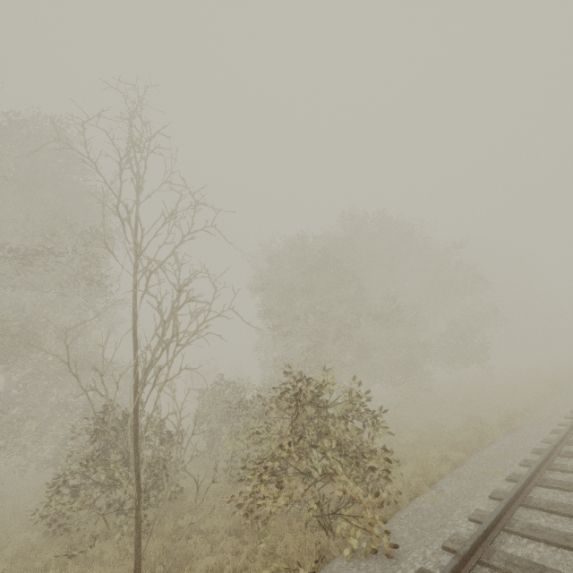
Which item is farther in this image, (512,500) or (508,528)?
(512,500)

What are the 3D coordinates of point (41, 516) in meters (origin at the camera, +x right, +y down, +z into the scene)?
(-6.20, 5.81, 7.25)

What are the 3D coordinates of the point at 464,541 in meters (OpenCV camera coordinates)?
(2.86, 4.10, 4.61)

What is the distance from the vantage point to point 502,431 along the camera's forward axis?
10.2 m

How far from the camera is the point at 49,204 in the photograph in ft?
49.5

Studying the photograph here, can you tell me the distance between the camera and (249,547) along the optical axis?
6.09 metres

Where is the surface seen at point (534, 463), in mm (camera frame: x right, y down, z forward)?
(5637, 4012, 6500)

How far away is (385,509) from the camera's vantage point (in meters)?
6.26

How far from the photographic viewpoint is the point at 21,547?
23.3 feet

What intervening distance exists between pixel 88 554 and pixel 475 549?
775 centimetres

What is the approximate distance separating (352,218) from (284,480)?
1860cm

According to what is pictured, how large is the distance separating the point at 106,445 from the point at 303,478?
616cm

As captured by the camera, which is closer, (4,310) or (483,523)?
(483,523)

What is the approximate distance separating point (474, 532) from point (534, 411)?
33.4ft

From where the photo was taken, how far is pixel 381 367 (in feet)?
61.6

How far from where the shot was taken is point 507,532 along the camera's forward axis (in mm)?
4738

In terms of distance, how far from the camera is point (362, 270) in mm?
19219

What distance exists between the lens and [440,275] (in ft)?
75.4

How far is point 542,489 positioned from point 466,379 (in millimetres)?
20886

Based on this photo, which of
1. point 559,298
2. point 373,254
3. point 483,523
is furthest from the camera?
point 559,298

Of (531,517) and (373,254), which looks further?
(373,254)

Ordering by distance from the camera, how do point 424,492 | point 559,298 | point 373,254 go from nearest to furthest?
point 424,492 → point 373,254 → point 559,298

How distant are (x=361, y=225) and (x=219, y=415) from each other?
54.2 feet
